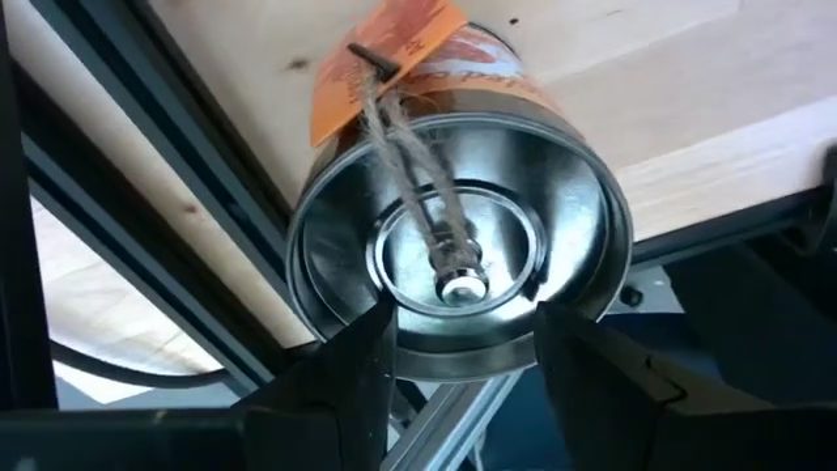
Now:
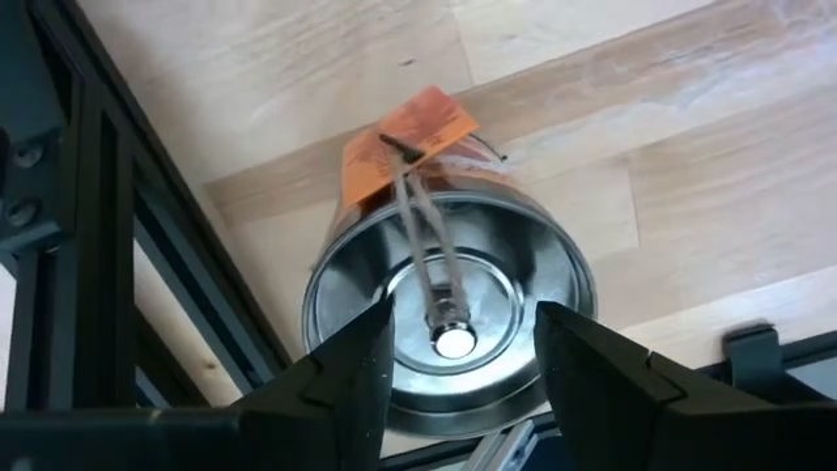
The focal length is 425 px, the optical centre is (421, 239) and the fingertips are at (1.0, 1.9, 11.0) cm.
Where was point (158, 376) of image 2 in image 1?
[125, 219]
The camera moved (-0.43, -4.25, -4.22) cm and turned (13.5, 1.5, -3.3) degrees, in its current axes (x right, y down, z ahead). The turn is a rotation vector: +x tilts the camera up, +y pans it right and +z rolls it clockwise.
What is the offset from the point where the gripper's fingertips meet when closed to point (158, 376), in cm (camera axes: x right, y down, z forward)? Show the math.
In image 1: (125, 219)
Lens distortion: small
Corrected for the turn = (125, 219) rotated by (-13.5, -1.5, 3.3) degrees = (103, 303)
Shift in y = 303 - 376 = -73 px
Pixels from centre = 303 - 239 = 64 px
Depth = (focal length * move down - pixels from centre * move ahead) / shift = (425 * (-4.25) - 64 * (-4.22)) / (-73) = (-1806.25 - (-270.08)) / (-73) = -1536.17 / (-73) = 21.0 cm
Right of the camera = (x - centre x) * depth / focal length = (158 - 421) * 21.0 / 425 = -13.0 cm
Down from the camera = (y - centre y) * depth / focal length = (376 - 239) * 21.0 / 425 = 6.8 cm
Offset = (right, down, depth) - fingertips = (-13.0, 6.8, 21.0) - (1.0, 1.9, 11.0) = (-14.0, 4.9, 10.0) cm
Between the fingers? no
